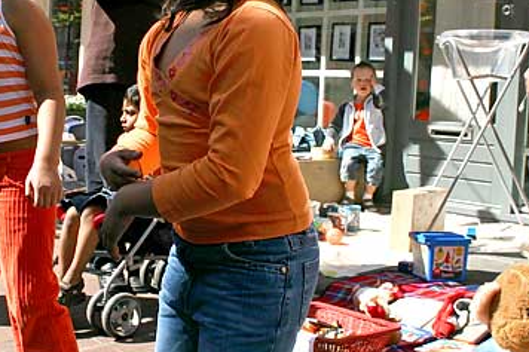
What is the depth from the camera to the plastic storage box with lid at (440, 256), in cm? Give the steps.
Edge pixels: (410, 242), (471, 242)
Real size across the line of sight ≈ 32.2 cm
Apparent size = 471 - 410 = 61 px
Focal length ≈ 940 px
Distance from the camera = focal length × real size / apparent size = 940 × 32.2 / 61 = 496.2 cm
